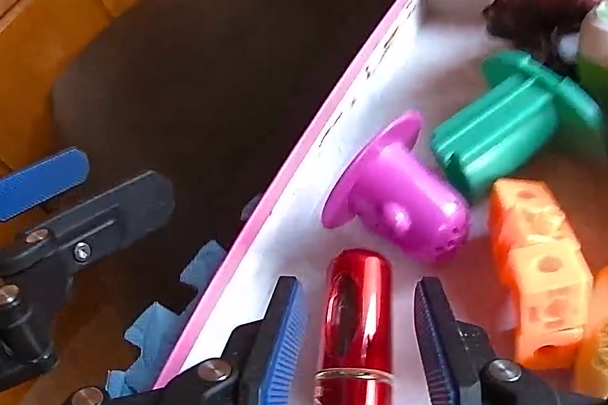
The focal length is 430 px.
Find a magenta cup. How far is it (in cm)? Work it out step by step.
Pixel: (403, 204)
Endpoints: (360, 150), (421, 262)
Size in pixels = sqrt((421 - 360)^2 + (262 - 150)^2) = 128 px
Actual size: about 4.7 cm
Depth = focal length * actual size / size in pixels = 430 * 4.7 / 128 = 15.8 cm
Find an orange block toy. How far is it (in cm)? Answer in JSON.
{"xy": [539, 281], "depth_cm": 10.8}
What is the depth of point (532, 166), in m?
0.177
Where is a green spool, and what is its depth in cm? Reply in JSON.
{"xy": [514, 127], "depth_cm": 15.6}
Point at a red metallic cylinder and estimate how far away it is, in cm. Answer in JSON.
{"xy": [354, 350], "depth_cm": 13.1}
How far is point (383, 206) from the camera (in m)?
0.150
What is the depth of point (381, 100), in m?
0.236
